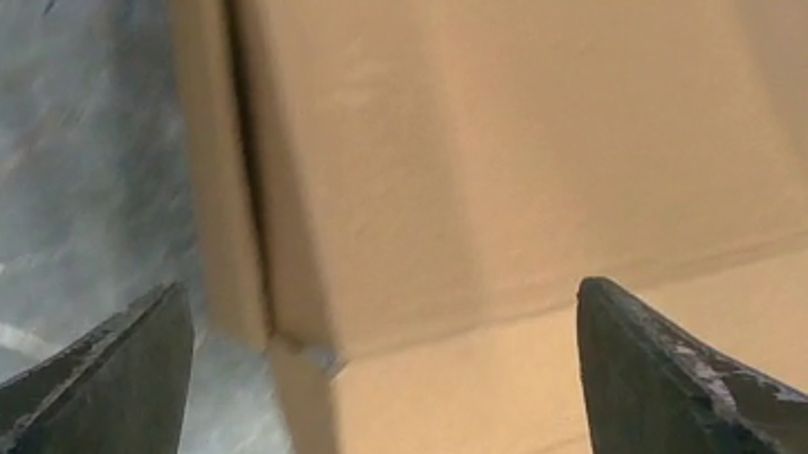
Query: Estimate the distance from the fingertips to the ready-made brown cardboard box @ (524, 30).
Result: 14.2 cm
